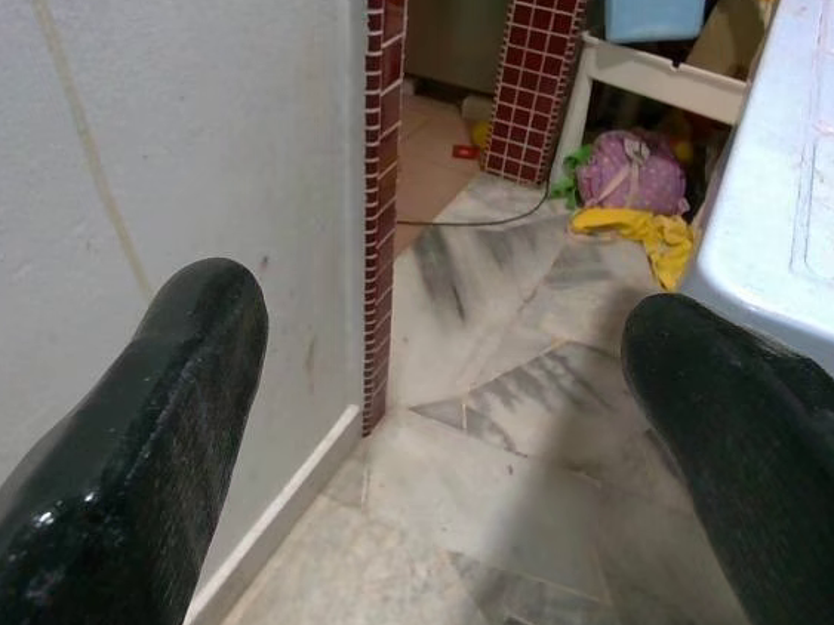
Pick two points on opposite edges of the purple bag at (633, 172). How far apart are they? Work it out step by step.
True span ≈ 18.9 cm
Edge pixels: (631, 207), (636, 132)
Apparent span = √((636 - 631)² + (207 - 132)²) = 75 px
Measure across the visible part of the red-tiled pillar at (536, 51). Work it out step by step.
True span ≈ 17.1 cm
Edge pixels: (504, 46), (575, 58)
Apparent span = √((575 - 504)² + (58 - 46)²) = 72 px
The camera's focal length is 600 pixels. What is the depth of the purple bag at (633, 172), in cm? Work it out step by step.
Distance from the camera = focal length × true span / apparent span = 600 × 18.9 / 75 = 151.2 cm
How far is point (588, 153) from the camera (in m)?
1.51
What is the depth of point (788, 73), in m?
0.39
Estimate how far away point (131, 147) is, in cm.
40.1
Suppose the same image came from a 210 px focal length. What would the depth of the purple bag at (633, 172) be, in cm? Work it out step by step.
Distance from the camera = focal length × true span / apparent span = 210 × 18.9 / 75 = 52.9 cm
